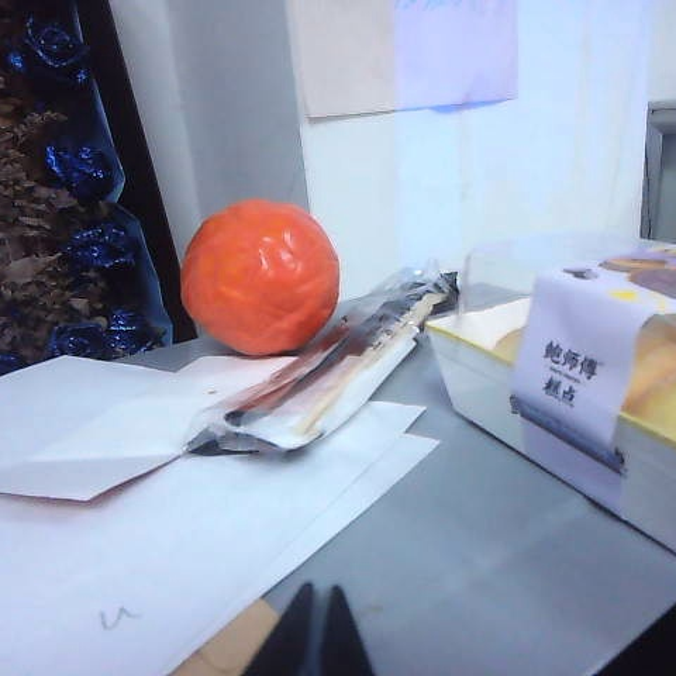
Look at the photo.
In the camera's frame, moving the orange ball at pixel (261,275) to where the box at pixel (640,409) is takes 5 inches to the right, 2 inches down and 5 inches back.
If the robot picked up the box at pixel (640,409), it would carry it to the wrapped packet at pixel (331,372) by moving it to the left in the frame.
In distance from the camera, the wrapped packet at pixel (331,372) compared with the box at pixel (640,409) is farther.
